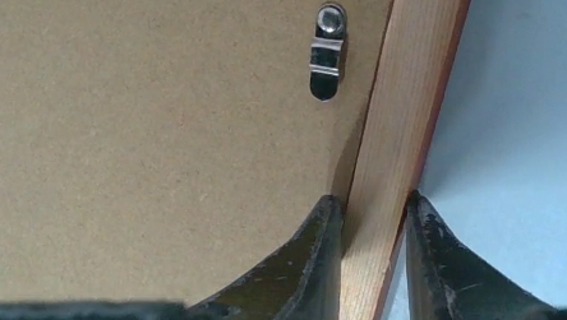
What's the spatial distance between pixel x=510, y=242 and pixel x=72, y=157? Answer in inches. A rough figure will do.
approx. 6 inches

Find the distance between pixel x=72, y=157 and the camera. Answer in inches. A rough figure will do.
approx. 8 inches

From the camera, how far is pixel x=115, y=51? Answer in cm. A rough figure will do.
approx. 17 centimetres

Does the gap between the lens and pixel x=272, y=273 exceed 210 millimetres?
no

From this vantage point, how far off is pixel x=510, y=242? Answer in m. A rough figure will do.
approx. 0.14 metres

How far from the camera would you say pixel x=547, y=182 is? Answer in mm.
approx. 131 millimetres

